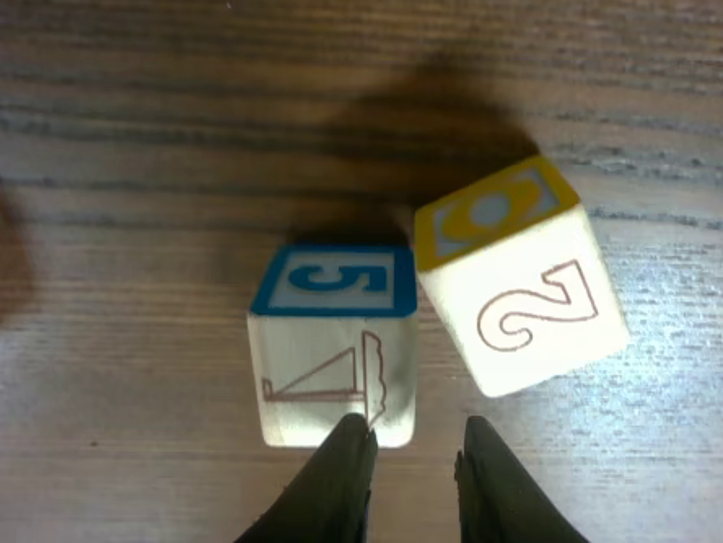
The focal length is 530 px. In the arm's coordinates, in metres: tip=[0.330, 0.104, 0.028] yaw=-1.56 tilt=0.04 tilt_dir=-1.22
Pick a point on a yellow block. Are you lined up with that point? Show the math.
Yellow block: pixel (523, 194)
Spot straight below the gripper: (410, 420)
Offset right in the picture ≈ 0.021 m
Offset up in the picture ≈ 0.040 m
Picture right, in the arm's axes = (cos(yaw), sin(yaw)) = (cos(-1.56), sin(-1.56)) = (0.011, -1.000)
Picture up, in the arm's axes = (-sin(yaw), cos(yaw)) = (1.000, 0.011)
Move = offset right * picture right + offset up * picture up = 0.021 * (0.011, -1.000) + 0.040 * (1.000, 0.011) = (0.040, -0.021) m
Goal = tip + move = (0.330, 0.104) + (0.040, -0.021) = (0.370, 0.083) m
Distance to move = sqrt(0.040^2 + (-0.021)^2) = 0.045 m
Lined up (within 0.02 m)? 0.045 >= 0.02, so no
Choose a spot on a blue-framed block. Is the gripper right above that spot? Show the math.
Blue-framed block: pixel (328, 281)
Spot straight below the gripper: (410, 420)
Offset right in the picture ≈ -0.016 m
Offset up in the picture ≈ 0.022 m
Picture right, in the arm's axes = (cos(yaw), sin(yaw)) = (cos(-1.56), sin(-1.56)) = (0.011, -1.000)
Picture up, in the arm's axes = (-sin(yaw), cos(yaw)) = (1.000, 0.011)
Move = offset right * picture right + offset up * picture up = -0.016 * (0.011, -1.000) + 0.022 * (1.000, 0.011) = (0.022, 0.016) m
Goal = tip + move = (0.330, 0.104) + (0.022, 0.016) = (0.352, 0.120) m
Distance to move = sqrt(0.022^2 + 0.016^2) = 0.027 m
Lined up (within 0.02 m)? 0.027 >= 0.02, so no
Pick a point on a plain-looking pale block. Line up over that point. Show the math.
Plain-looking pale block: pixel (512, 274)
Spot straight below the gripper: (410, 420)
Offset right in the picture ≈ 0.017 m
Offset up in the picture ≈ 0.030 m
Picture right, in the arm's axes = (cos(yaw), sin(yaw)) = (cos(-1.56), sin(-1.56)) = (0.011, -1.000)
Picture up, in the arm's axes = (-sin(yaw), cos(yaw)) = (1.000, 0.011)
Move = offset right * picture right + offset up * picture up = 0.017 * (0.011, -1.000) + 0.030 * (1.000, 0.011) = (0.030, -0.017) m
Goal = tip + move = (0.330, 0.104) + (0.030, -0.017) = (0.360, 0.087) m
Distance to move = sqrt(0.030^2 + (-0.017)^2) = 0.034 m
Lined up already (within 0.02 m)? 0.034 >= 0.02, so no
